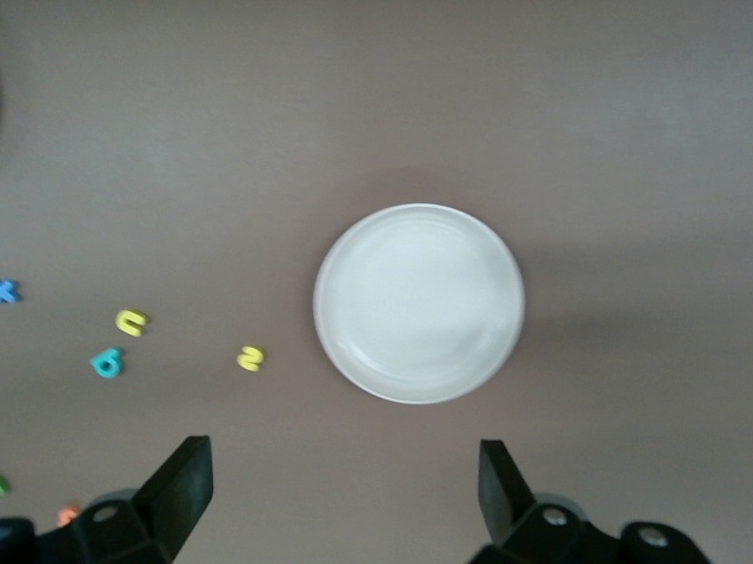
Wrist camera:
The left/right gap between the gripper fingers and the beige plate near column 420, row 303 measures 2.2 in to the right.
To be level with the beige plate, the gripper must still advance 11.7 in.
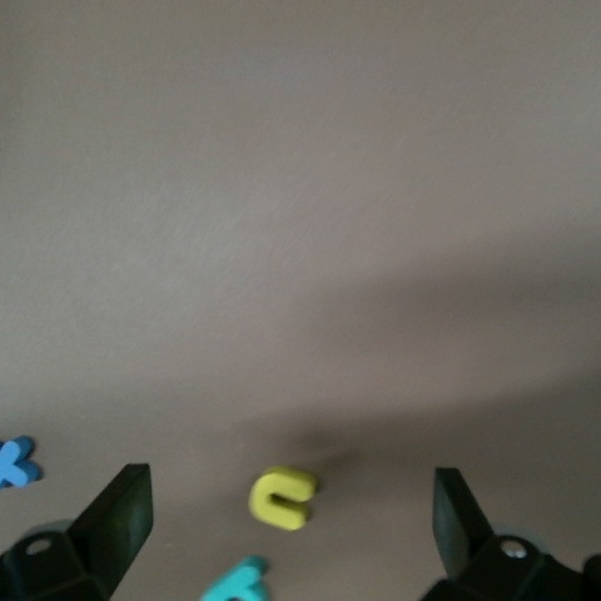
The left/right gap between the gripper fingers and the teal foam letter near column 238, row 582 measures 1.1 in to the left.
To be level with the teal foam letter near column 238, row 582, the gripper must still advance 1.6 in.
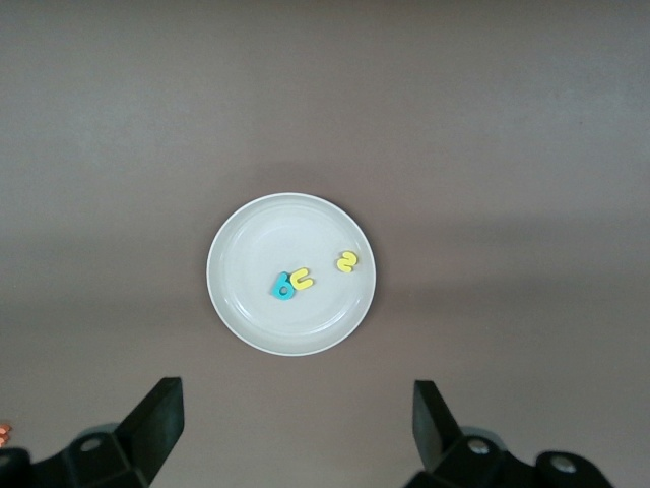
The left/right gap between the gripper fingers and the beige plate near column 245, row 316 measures 3.5 in to the left.
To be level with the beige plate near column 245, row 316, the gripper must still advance 12.6 in.
